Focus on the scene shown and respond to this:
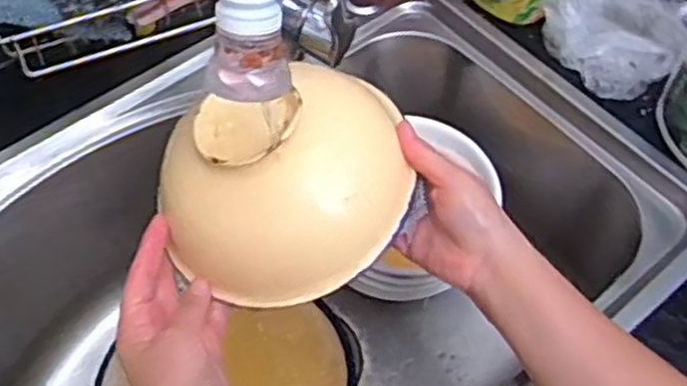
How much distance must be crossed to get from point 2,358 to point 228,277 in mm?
306

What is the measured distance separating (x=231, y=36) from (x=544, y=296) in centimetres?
25.4

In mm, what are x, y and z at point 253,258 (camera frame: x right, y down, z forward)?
(-59, 43, 486)

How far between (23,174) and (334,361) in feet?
0.964

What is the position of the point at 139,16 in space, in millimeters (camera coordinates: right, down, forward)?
(-134, -116, 497)

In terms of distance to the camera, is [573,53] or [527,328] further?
[573,53]

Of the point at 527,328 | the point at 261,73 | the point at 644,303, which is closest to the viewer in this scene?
the point at 261,73

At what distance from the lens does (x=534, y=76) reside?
24.84 inches

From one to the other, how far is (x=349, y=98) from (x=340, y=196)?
0.259 feet

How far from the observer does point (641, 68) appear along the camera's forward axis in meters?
0.630

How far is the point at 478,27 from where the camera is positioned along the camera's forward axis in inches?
26.07

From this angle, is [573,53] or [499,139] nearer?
[573,53]

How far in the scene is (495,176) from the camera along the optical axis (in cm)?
65.9

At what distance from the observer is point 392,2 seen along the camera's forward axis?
71.1 centimetres

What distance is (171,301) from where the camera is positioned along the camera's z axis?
49.8cm

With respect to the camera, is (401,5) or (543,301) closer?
(543,301)

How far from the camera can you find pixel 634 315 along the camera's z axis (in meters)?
0.511

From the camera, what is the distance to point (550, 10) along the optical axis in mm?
645

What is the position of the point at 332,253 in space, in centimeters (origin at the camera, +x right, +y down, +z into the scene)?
(-0.7, 4.0, 48.1)

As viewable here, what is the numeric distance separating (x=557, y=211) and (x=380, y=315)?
0.199 meters

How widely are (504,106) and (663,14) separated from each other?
0.502ft

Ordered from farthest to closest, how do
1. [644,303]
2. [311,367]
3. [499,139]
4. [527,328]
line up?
[499,139] > [311,367] > [644,303] > [527,328]

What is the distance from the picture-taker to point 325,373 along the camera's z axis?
56.2 cm
